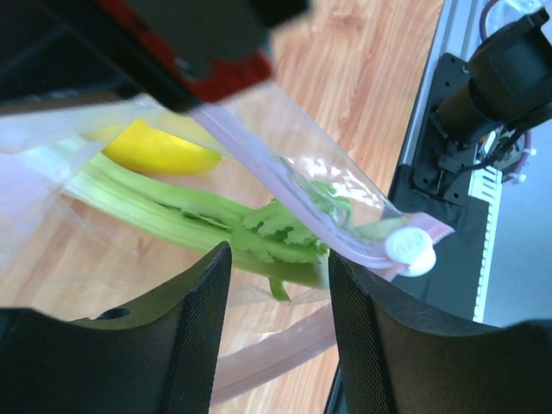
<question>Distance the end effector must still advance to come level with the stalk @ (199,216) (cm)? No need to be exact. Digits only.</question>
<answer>6</answer>
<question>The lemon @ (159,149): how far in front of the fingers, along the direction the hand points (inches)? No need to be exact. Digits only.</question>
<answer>5</answer>
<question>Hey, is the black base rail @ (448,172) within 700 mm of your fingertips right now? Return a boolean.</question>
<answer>true</answer>
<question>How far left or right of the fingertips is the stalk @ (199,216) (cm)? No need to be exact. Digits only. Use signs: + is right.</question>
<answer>-5</answer>
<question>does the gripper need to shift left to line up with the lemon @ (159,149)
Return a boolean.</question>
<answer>true</answer>
